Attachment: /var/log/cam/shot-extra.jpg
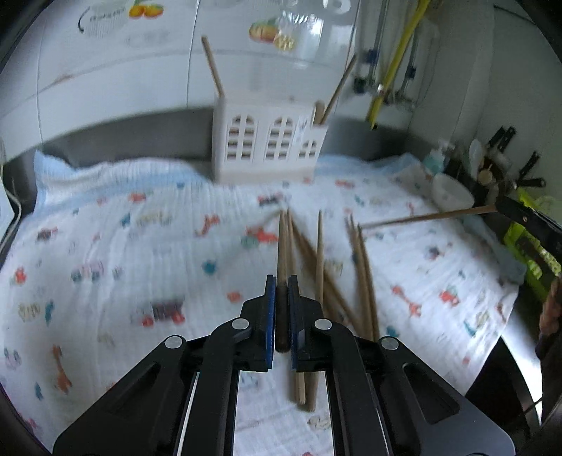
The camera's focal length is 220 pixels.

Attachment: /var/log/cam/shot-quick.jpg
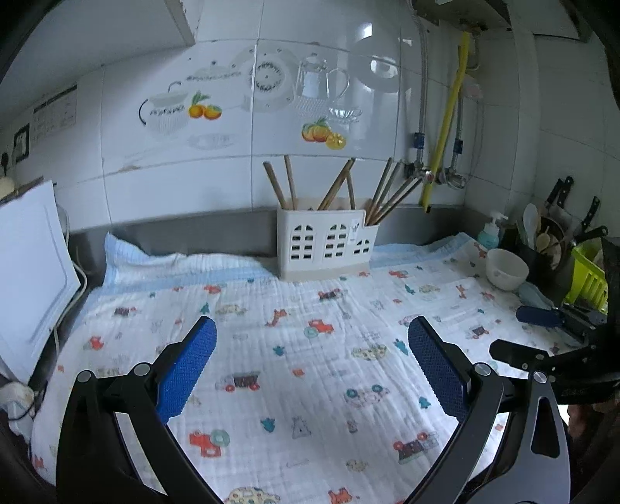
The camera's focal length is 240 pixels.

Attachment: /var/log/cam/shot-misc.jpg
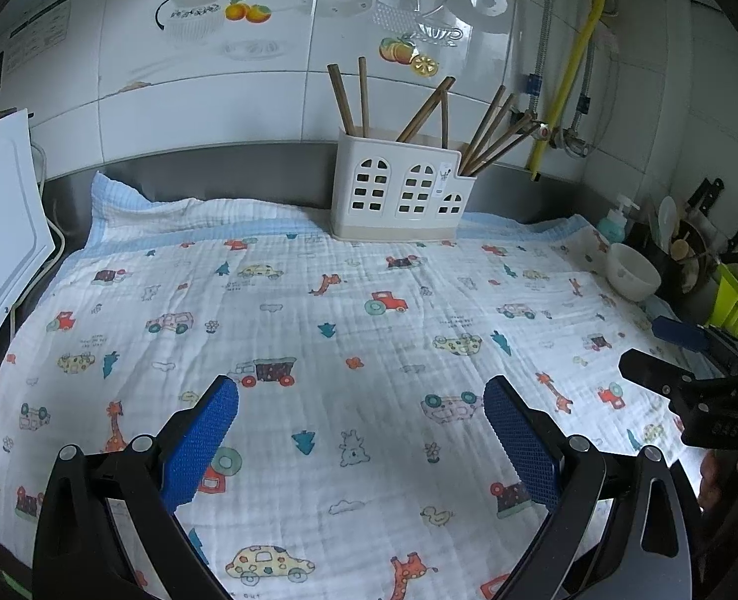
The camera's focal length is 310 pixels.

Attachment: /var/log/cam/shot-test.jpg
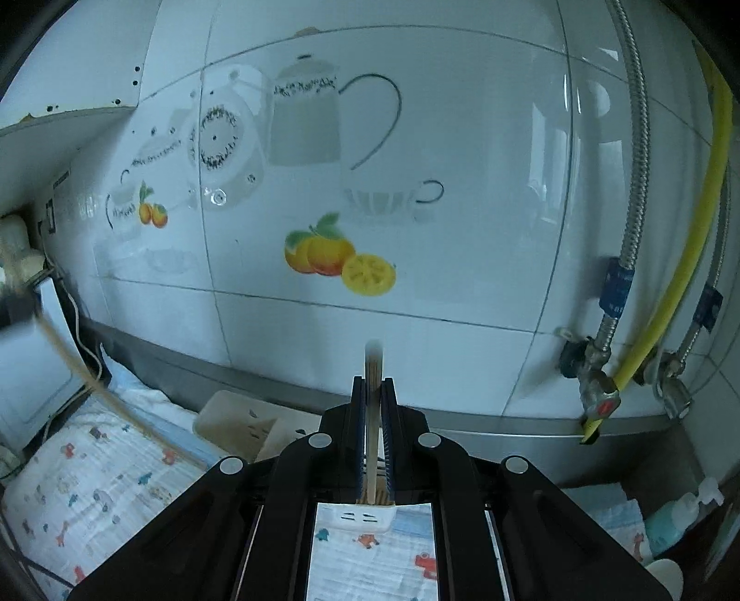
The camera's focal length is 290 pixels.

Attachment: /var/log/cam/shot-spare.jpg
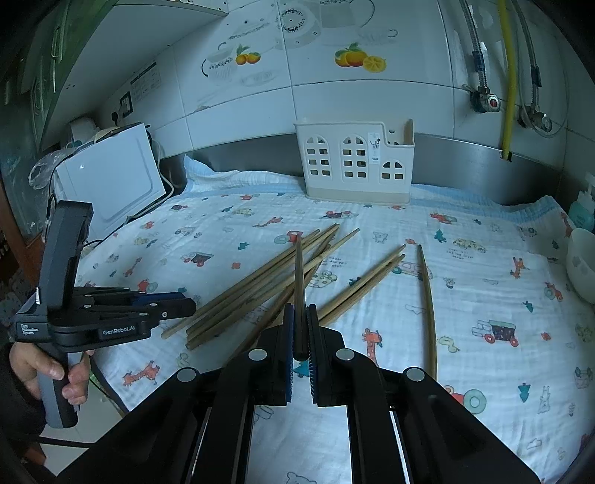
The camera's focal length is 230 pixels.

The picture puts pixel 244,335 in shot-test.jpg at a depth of 302 mm.
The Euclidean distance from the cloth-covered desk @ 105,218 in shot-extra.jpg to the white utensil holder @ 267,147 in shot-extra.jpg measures 269 mm.
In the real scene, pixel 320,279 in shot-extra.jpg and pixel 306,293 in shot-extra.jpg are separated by 22 mm, point to point.
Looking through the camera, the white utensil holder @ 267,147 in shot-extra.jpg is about 321 mm away.
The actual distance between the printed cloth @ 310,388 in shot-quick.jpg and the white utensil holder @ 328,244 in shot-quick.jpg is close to 251 mm.
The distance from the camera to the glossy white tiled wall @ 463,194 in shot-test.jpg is 190 mm.
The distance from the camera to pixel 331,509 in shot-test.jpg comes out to 214 mm.
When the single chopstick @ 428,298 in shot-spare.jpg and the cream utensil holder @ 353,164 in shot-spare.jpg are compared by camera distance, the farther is the cream utensil holder.
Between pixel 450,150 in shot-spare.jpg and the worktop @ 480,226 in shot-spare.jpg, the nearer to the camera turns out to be the worktop @ 480,226 in shot-spare.jpg.
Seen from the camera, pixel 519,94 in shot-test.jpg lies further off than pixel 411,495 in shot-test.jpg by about 76 mm.
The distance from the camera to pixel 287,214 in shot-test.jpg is 226 mm.
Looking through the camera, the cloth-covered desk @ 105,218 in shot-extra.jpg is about 234 mm away.
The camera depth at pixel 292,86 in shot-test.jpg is 171 mm.
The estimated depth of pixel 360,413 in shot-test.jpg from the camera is 95 mm.
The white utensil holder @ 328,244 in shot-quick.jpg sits 430 mm from the camera.
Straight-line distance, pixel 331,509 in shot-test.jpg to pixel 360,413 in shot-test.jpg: 188 mm.
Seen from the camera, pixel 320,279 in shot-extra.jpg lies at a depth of 219 mm.
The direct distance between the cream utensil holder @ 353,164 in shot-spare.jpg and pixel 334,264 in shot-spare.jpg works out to 179 mm.
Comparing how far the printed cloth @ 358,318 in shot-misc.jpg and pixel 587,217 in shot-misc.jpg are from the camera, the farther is pixel 587,217 in shot-misc.jpg.
